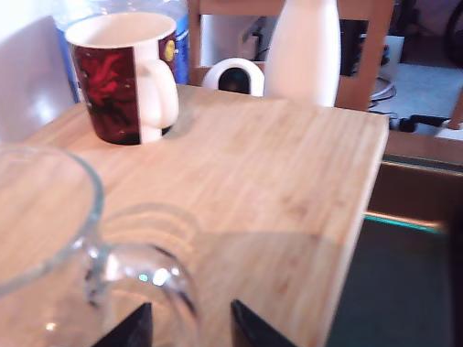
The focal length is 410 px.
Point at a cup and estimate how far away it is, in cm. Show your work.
Position in the image: (122, 52)
Endpoints: (79, 80), (173, 77)
Size in pixels = sqrt((173 - 79)^2 + (80 - 77)^2) = 94 px
Physical size: about 6.9 cm
Depth = focal length * physical size / size in pixels = 410 * 6.9 / 94 = 30.1 cm
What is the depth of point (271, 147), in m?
0.320
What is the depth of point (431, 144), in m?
0.573
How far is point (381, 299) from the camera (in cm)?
38.0
